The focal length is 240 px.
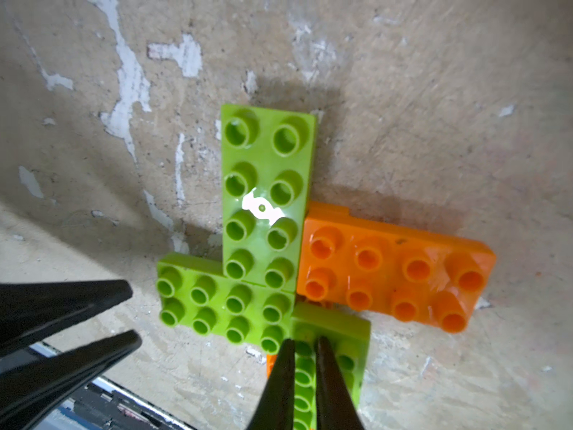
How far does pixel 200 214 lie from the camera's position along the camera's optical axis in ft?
0.396

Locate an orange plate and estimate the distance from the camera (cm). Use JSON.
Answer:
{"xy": [395, 268], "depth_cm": 8.2}

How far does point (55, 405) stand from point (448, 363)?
0.553 feet

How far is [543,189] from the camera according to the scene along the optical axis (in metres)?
0.080

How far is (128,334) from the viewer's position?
10.1 centimetres

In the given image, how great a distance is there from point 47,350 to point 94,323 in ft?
0.210

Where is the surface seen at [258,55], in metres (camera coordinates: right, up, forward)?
(-0.010, 0.055, 0.090)

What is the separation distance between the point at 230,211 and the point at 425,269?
71 mm

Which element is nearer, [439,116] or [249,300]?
[439,116]

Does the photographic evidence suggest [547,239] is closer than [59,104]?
Yes

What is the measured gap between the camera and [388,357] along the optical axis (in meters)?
0.121

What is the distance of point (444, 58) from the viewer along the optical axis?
0.076 m

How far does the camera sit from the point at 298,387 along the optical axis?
4.13 inches

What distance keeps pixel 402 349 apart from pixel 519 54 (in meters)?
0.120

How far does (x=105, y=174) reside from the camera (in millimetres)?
127

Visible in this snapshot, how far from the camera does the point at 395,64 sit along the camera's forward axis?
8.0 cm

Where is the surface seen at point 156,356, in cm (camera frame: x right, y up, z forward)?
(-8.6, -8.9, 16.9)

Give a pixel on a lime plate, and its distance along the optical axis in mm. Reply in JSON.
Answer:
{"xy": [333, 327], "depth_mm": 92}
